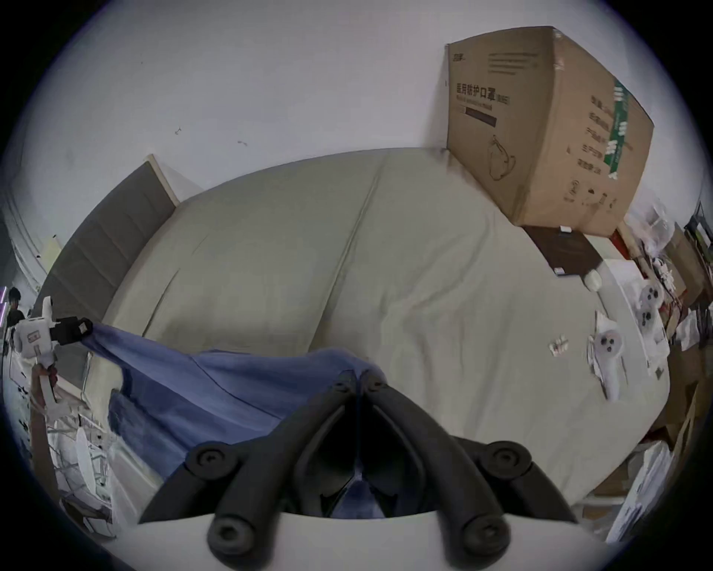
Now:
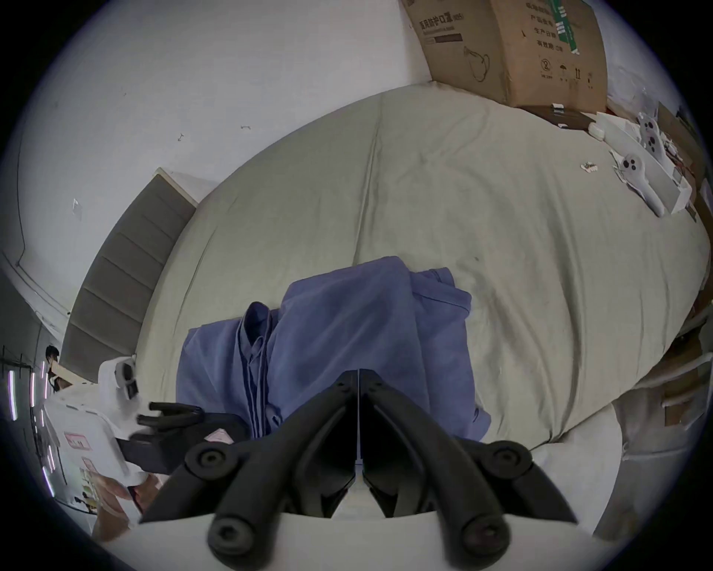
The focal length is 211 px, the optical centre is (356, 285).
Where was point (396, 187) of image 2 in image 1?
[344, 339]
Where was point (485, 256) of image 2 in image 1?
hidden
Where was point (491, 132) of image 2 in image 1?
[475, 276]
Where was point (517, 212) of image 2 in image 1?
[442, 415]
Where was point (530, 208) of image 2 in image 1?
[459, 412]
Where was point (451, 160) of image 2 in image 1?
[412, 318]
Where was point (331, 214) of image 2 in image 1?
[277, 342]
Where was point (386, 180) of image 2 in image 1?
[338, 323]
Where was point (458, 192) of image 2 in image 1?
[399, 373]
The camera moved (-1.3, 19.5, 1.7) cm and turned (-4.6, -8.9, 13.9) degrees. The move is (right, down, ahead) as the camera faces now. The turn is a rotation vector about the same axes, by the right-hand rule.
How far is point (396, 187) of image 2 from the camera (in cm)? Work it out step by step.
In image 1: (344, 339)
Lens distortion: too large to triangulate
Depth ≈ 28.5 cm
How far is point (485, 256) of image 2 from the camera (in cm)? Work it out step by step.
In image 1: hidden, so can't triangulate
Depth ≈ 18.5 cm
